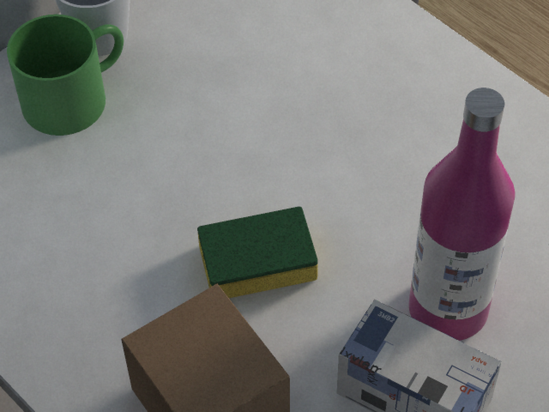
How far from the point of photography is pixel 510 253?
4.293ft

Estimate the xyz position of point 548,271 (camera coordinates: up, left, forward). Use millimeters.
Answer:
(-63, -264, 1296)

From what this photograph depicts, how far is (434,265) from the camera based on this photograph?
116.4 cm

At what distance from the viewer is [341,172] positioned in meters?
1.37

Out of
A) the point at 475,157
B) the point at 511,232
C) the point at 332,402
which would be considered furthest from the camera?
the point at 511,232

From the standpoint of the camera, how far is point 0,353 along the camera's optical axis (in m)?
1.25

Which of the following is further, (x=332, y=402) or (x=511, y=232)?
(x=511, y=232)

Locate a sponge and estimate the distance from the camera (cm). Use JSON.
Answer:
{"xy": [258, 252], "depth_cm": 127.3}

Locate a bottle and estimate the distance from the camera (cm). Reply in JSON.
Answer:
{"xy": [463, 225], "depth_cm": 110.1}

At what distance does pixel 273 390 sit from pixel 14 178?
401 millimetres

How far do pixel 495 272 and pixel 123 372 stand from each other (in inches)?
13.84

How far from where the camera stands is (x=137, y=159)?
4.533 feet

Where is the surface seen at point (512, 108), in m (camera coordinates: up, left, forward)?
(0.102, -0.250, 1.414)

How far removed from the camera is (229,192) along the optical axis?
53.37 inches

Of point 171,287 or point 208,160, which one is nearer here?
point 171,287

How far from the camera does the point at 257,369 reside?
3.715ft

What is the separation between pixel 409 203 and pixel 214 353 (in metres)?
0.30

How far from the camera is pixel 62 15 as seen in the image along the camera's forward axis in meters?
1.38

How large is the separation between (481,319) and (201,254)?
0.28 meters
